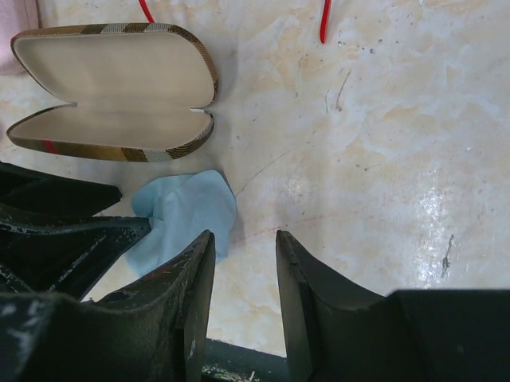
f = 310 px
Along the camera's viewing axis, the pink cloth at pixel 18,13 is 10 in out.
The real width of the case at pixel 135,83 is roughly 3 in.
Along the camera's viewing axis, the light blue cloth at pixel 183,206 is 9 in out.
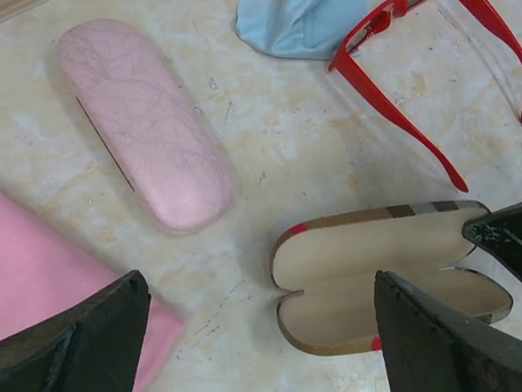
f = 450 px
Along the camera's viewing axis, the brown case at pixel 327,259 is 11 in out.
Along the camera's viewing axis, the pink case at pixel 137,108 is 11 in out.
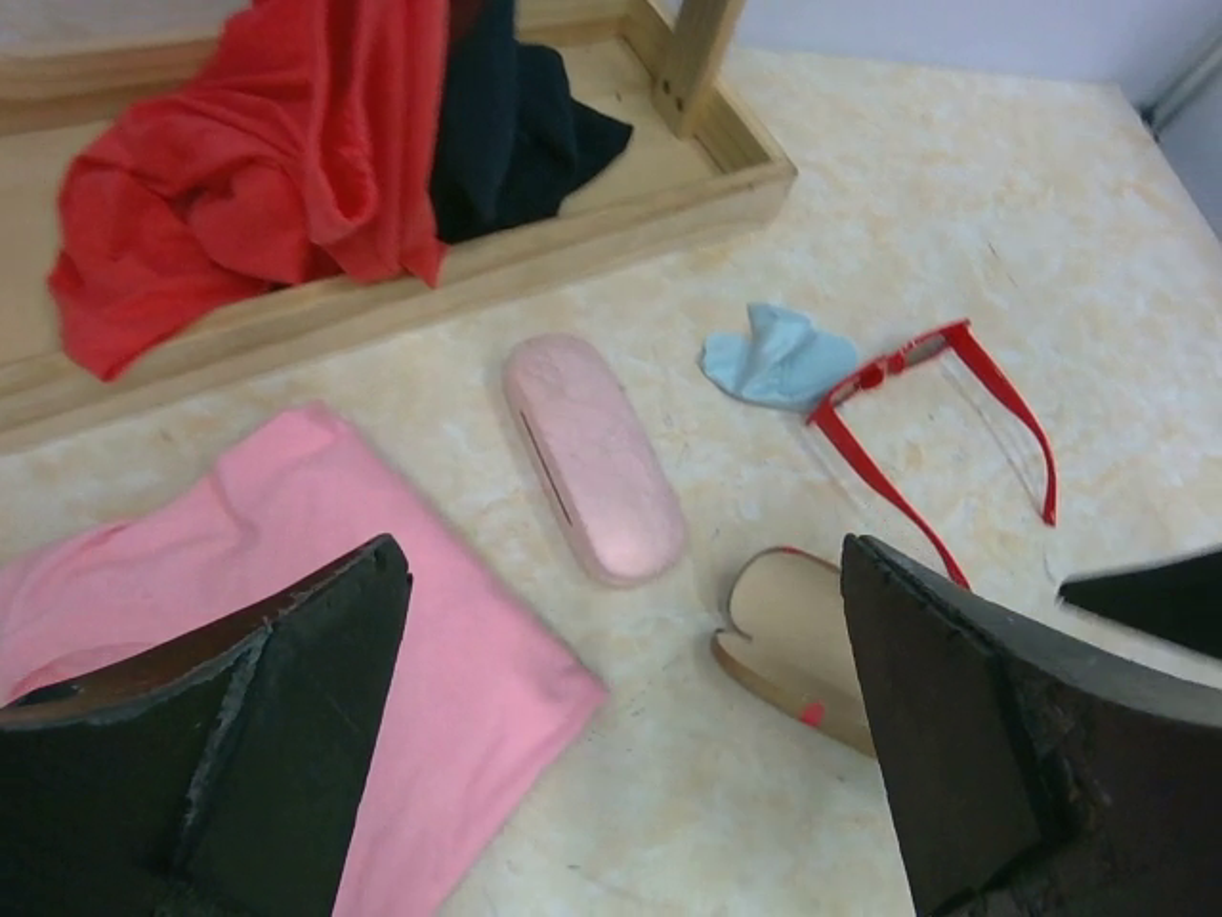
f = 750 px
Along the camera's viewing axis, the pink case at pixel 613,497 is 16 in out.
Along the camera's viewing axis, the small light blue cloth at pixel 791,362 is 20 in out.
